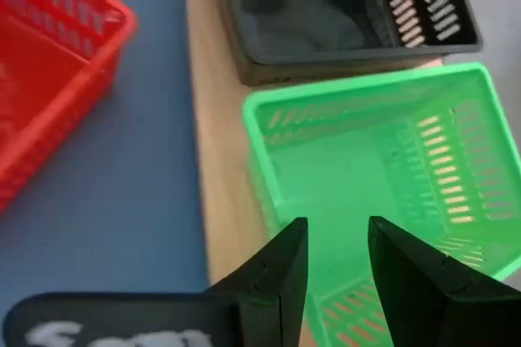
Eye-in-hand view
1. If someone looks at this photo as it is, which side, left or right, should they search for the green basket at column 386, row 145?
Right
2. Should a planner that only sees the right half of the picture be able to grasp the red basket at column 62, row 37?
No
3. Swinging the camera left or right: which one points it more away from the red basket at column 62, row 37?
Right
